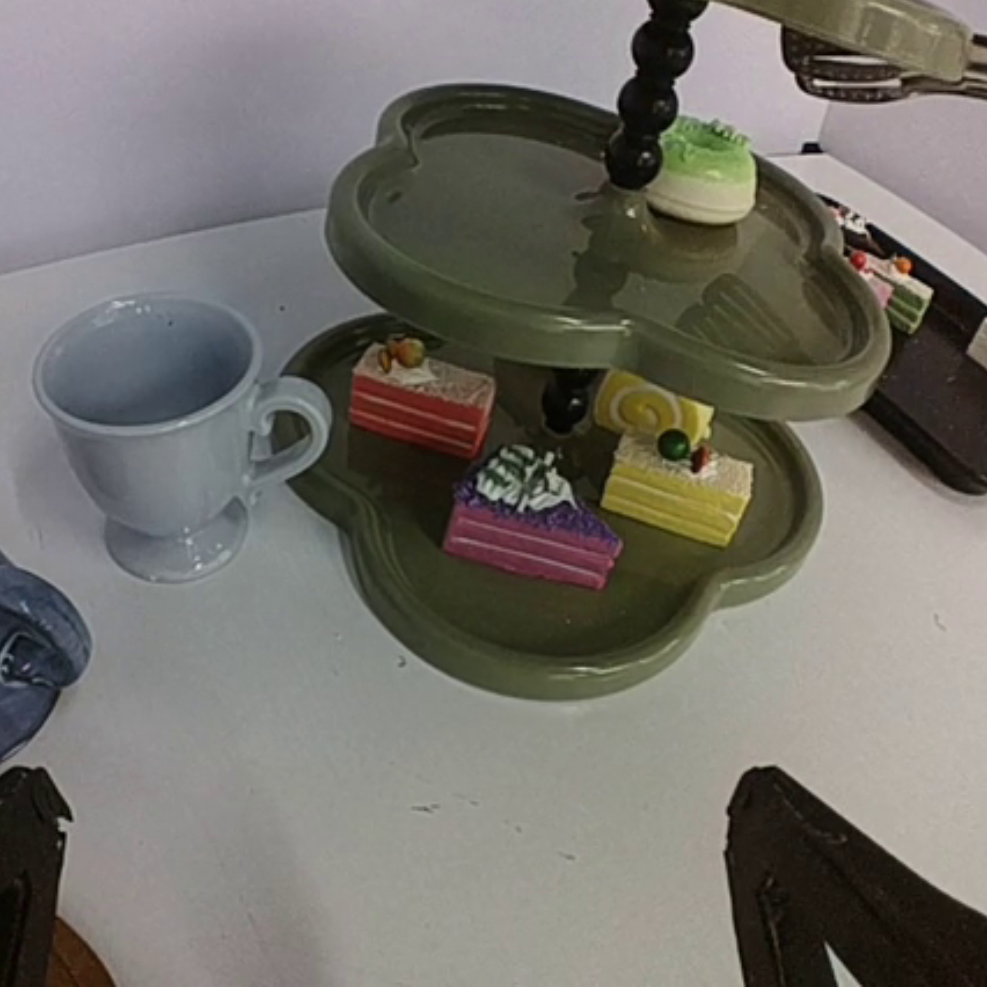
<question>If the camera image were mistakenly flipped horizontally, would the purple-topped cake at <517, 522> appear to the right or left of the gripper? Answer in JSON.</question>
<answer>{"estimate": "left"}</answer>
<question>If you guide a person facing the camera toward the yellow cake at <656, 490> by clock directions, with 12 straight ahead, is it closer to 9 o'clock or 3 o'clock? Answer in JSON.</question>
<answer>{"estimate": "9 o'clock"}</answer>
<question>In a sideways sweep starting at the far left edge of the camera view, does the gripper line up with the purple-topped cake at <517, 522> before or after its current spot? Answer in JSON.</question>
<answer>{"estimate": "after"}</answer>
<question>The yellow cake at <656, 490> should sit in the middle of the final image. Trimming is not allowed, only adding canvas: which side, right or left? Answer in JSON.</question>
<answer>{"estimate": "right"}</answer>
